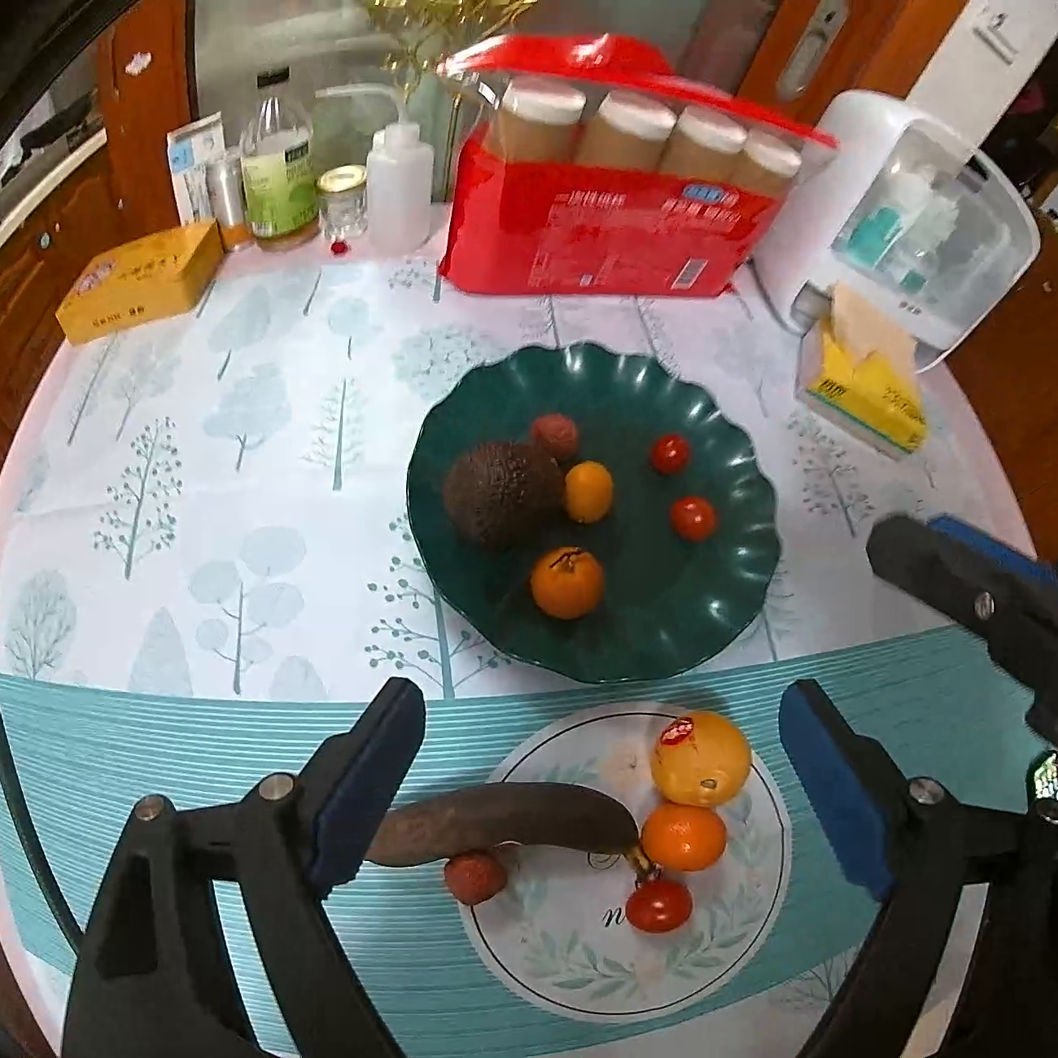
<question>Edge to edge, how wide is the tangerine?
[A] 4.1 cm
[B] 1.4 cm
[C] 0.9 cm
[D] 2.4 cm</question>
<answer>[A]</answer>
<question>Which is further into the scene, the small yellow fruit or the dark banana?
[A] the dark banana
[B] the small yellow fruit</question>
<answer>[B]</answer>
<question>Measure how far the lychee near (557, 436) and the tangerine near (567, 583) are from each other.
[A] 6.0 cm
[B] 3.7 cm
[C] 15.6 cm
[D] 9.7 cm</question>
<answer>[D]</answer>
<question>Of the tangerine and the lychee, which has the smaller depth?
[A] the lychee
[B] the tangerine</question>
<answer>[B]</answer>
<question>Which one is farther, camera-wise: the avocado or the red cup package?
[A] the red cup package
[B] the avocado</question>
<answer>[A]</answer>
